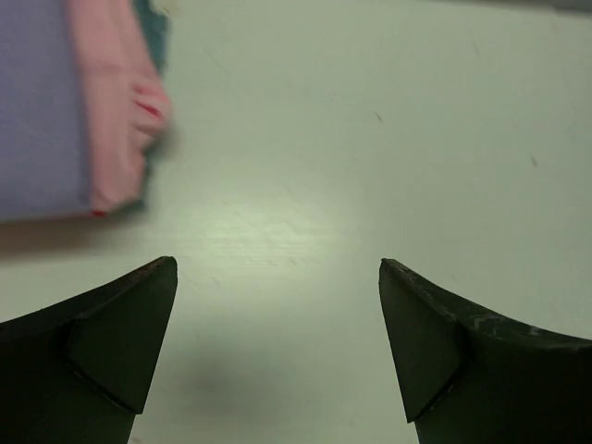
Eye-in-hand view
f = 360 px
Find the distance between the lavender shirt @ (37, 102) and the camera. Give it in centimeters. Looks like 24.4 cm.
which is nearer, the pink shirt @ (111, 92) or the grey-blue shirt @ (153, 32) It's the pink shirt.
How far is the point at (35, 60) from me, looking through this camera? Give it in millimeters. It's about 248 mm away.
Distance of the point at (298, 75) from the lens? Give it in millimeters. The point at (298, 75) sits about 414 mm away.
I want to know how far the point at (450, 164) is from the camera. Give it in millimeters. About 426 mm from the camera.
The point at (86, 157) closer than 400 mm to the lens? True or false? true
